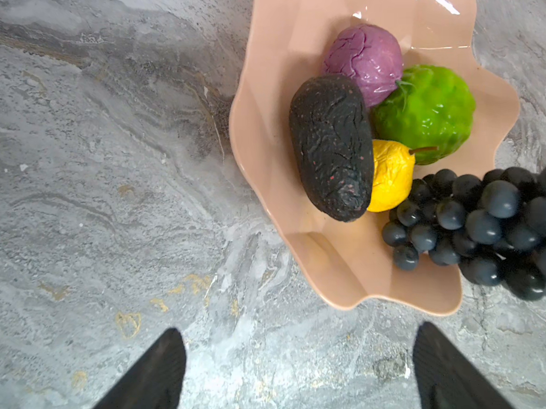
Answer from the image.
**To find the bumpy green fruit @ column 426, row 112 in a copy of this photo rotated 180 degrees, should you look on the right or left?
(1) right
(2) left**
2

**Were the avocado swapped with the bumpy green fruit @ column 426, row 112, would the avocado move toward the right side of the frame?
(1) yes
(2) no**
1

